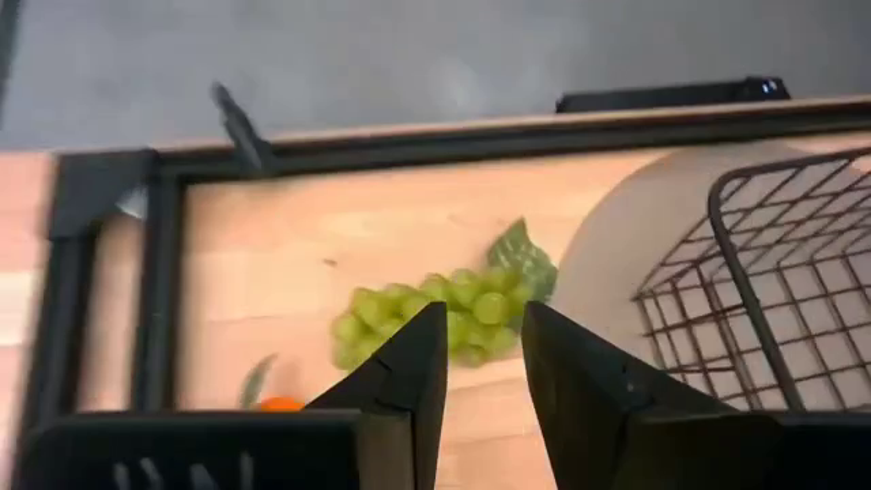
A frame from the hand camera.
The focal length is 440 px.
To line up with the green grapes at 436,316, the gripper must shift left.
